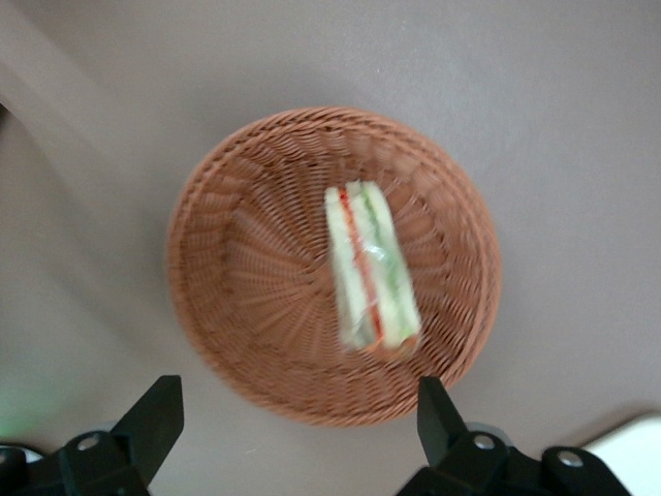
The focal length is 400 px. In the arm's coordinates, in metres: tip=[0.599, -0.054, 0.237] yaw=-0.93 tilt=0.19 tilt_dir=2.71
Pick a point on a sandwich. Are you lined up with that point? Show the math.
Sandwich: pixel (371, 264)
Where the gripper would land: (348, 275)
Offset right in the image ≈ 0.016 m
Offset up in the image ≈ 0.007 m
Image right, in the arm's axes = (cos(yaw), sin(yaw)) = (cos(-0.93), sin(-0.93)) = (0.598, -0.802)
Image up, in the arm's axes = (-sin(yaw), cos(yaw)) = (0.802, 0.598)
Move = offset right × image right + offset up × image up = 0.016 × (0.598, -0.802) + 0.007 × (0.802, 0.598) = (0.015, -0.009) m
New position = tip + move = (0.599, -0.054) + (0.015, -0.009) = (0.614, -0.063) m
Length of the move = √(0.015² + (-0.009)²) = 0.017 m
Lined up (within 0.02 m)? 0.017 < 0.02, so yes
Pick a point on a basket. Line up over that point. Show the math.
Basket: pixel (228, 259)
Where the gripper would land: (348, 275)
Offset right in the image ≈ -0.130 m
Offset up in the image ≈ -0.015 m (measured in the arm's xy plane; from this camera angle, the point appears above the landing spot)
Image right, in the arm's axes = (cos(yaw), sin(yaw)) = (cos(-0.93), sin(-0.93)) = (0.598, -0.802)
Image up, in the arm's axes = (-sin(yaw), cos(yaw)) = (0.802, 0.598)
Move = offset right × image right + offset up × image up = -0.130 × (0.598, -0.802) + (-0.015) × (0.802, 0.598) = (-0.090, 0.095) m
New position = tip + move = (0.599, -0.054) + (-0.090, 0.095) = (0.509, 0.041) m
Length of the move = √((-0.090)² + 0.095²) = 0.131 m
Lined up already (within 0.02 m)? 0.131 ≥ 0.02, so no
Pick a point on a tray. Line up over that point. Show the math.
Tray: pixel (632, 455)
Where the gripper would land: (348, 275)
Offset right in the image ≈ 0.275 m
Offset up in the image ≈ -0.208 m
Image right, in the arm's axes = (cos(yaw), sin(yaw)) = (cos(-0.93), sin(-0.93)) = (0.598, -0.802)
Image up, in the arm's axes = (-sin(yaw), cos(yaw)) = (0.802, 0.598)
Move = offset right × image right + offset up × image up = 0.275 × (0.598, -0.802) + (-0.208) × (0.802, 0.598) = (-0.002, -0.345) m
New position = tip + move = (0.599, -0.054) + (-0.002, -0.345) = (0.597, -0.399) m
Length of the move = √((-0.002)² + (-0.345)²) = 0.345 m
Lined up already (within 0.02 m)? 0.345 ≥ 0.02, so no
